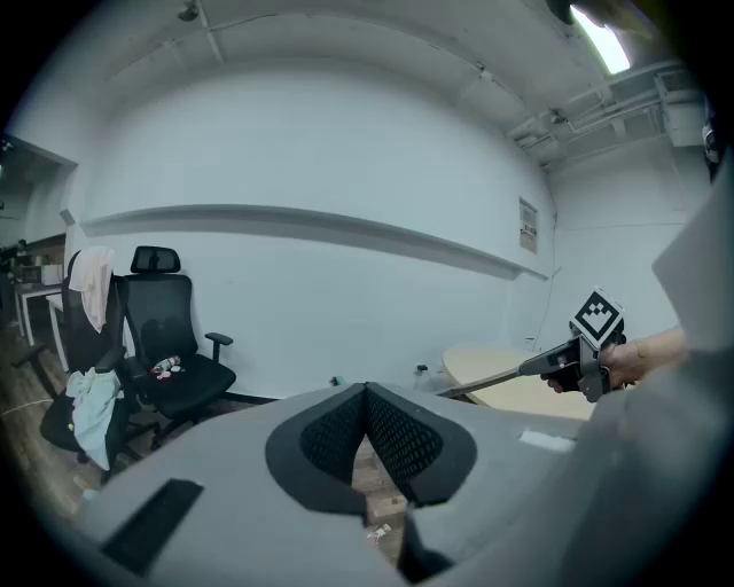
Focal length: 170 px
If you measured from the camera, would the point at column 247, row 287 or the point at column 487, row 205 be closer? Going with the point at column 247, row 287.
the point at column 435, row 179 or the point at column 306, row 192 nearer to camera Pretty sure it's the point at column 306, row 192.
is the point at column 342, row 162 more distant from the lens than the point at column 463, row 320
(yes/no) No
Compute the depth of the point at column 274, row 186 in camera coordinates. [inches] It's 35.5 inches away.
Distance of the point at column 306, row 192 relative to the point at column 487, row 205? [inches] ~59.8 inches
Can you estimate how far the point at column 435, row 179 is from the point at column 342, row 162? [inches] Straight line: 27.8 inches.
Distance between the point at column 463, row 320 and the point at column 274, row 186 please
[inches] roughly 73.7 inches
